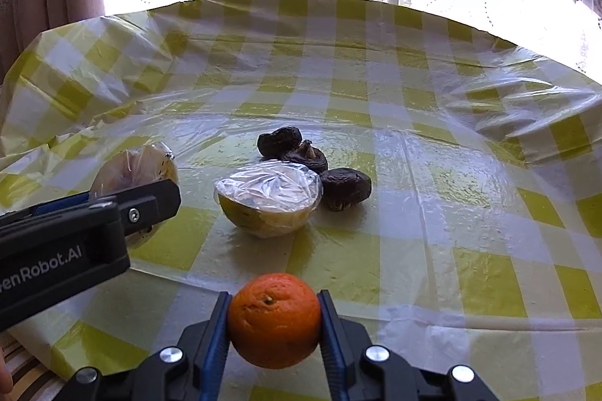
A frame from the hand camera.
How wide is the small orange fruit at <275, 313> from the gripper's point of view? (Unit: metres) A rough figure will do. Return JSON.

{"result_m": 0.03}

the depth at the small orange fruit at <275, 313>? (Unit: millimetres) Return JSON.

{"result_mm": 97}

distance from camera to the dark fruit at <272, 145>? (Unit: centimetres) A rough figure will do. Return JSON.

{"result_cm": 24}

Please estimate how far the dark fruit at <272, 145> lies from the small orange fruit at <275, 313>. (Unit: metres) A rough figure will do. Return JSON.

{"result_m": 0.18}

